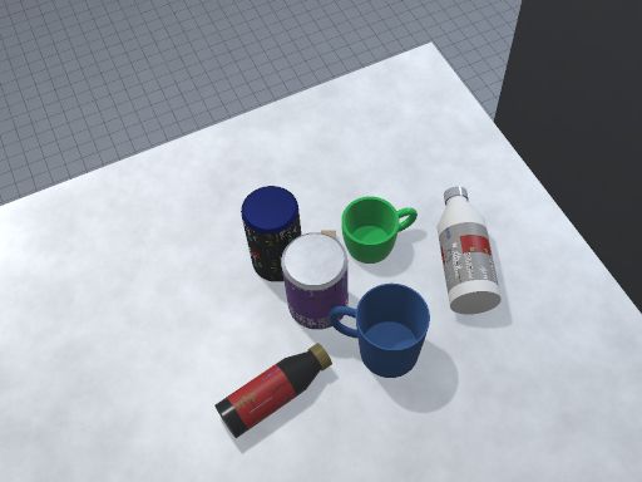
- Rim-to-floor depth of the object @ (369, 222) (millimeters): 54 mm
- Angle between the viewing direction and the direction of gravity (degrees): 31°
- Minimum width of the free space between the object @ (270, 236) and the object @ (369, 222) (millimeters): 51 mm
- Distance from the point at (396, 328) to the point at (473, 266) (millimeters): 116 mm
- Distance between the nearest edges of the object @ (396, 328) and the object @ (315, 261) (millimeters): 6 mm
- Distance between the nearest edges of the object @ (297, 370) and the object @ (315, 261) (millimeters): 27 mm
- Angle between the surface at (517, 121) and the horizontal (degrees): 90°
